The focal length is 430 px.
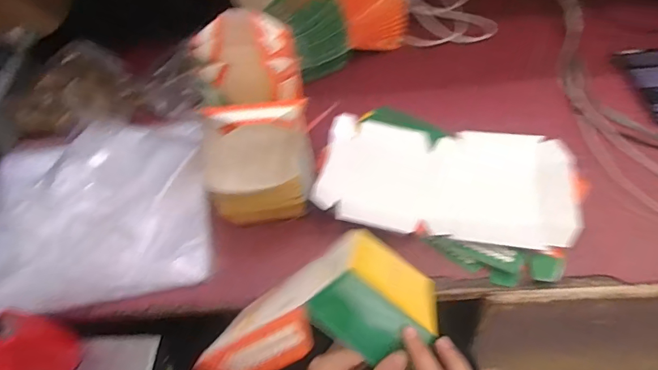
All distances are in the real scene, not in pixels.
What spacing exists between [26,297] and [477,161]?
596 mm

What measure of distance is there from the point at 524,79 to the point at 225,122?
0.526 meters

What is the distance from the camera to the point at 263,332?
35.1cm

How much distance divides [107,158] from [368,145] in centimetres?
38.9

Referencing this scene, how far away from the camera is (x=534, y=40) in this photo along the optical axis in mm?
769

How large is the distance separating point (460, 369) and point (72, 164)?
0.611 meters

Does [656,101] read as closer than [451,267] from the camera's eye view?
No

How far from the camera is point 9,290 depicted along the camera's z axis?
1.753 feet

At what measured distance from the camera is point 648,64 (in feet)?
2.230

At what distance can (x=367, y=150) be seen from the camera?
0.603m

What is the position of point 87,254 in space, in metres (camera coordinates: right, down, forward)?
(-0.311, 0.089, 0.563)

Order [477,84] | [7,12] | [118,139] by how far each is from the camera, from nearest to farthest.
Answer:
[118,139] → [477,84] → [7,12]

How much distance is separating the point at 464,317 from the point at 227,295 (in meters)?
0.309

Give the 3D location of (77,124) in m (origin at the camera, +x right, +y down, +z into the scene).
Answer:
(-0.416, -0.100, 0.730)

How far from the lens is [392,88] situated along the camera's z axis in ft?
2.481

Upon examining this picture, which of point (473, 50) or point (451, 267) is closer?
point (451, 267)

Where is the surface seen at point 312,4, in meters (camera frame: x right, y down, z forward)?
(-0.024, -0.267, 0.651)

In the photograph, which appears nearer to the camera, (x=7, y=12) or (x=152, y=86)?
(x=152, y=86)

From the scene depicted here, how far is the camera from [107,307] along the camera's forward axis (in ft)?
1.747

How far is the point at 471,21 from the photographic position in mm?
818

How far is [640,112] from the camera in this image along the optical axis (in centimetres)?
63.6

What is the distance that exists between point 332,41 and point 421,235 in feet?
1.207

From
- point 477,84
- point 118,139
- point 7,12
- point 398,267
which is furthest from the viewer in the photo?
point 7,12
